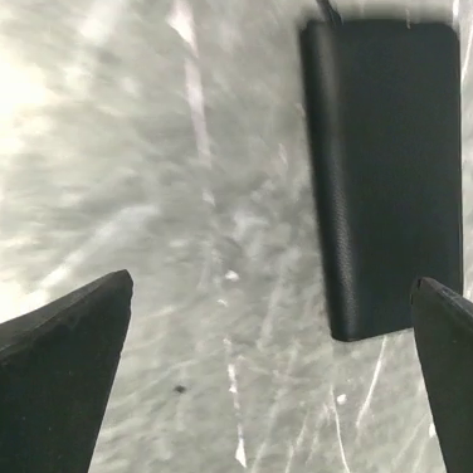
Not the length, the width: how wide is the black leather pouch? Answer: 10.7 centimeters
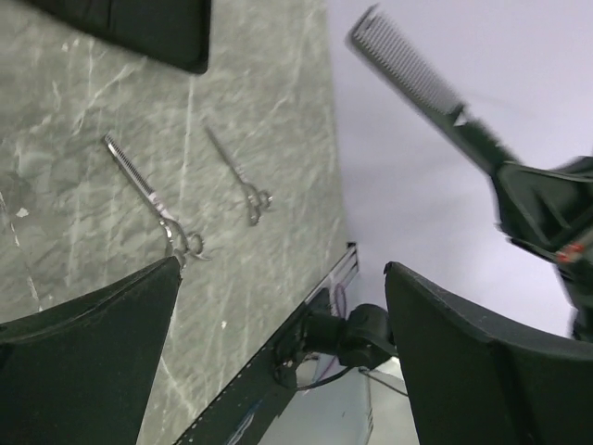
Not the length, the width: how wide is the comb at pixel column 377, row 41? Answer: 2.7 centimeters
